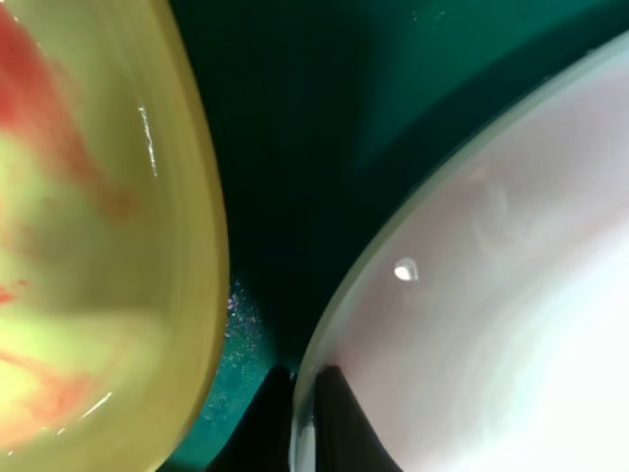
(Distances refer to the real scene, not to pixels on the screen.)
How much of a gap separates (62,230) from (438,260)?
0.225ft

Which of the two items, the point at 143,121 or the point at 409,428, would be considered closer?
the point at 143,121

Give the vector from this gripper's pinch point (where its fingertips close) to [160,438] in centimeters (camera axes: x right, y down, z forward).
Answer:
(-3.4, 1.5, 0.6)

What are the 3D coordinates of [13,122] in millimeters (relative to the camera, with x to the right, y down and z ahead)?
(-47, -18, 64)

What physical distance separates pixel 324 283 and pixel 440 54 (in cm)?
4.6

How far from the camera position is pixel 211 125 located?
0.072 m

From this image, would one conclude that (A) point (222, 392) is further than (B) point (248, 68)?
Yes

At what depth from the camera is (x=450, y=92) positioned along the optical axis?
71 mm

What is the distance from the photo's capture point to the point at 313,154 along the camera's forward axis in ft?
0.247

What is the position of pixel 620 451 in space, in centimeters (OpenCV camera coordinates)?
(7.7, 5.5, 10.8)

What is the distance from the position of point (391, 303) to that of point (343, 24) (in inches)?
2.03

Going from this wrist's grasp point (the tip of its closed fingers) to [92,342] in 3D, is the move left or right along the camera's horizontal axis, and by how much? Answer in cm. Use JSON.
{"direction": "left", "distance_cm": 4.2}

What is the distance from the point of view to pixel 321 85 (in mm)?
71

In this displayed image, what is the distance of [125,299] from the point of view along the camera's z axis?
0.266ft

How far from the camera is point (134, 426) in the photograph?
99 mm

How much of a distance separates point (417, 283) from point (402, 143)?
0.090 feet

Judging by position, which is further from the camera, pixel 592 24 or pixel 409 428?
pixel 409 428

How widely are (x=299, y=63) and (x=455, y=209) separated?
1.46 inches

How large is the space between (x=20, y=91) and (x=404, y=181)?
63mm

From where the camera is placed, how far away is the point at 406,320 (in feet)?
0.288

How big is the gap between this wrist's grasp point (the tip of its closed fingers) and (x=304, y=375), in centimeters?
0.5

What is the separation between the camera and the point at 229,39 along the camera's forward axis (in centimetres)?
6.7

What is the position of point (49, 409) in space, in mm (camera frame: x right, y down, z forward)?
(-61, 40, 95)

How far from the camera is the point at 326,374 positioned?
86mm
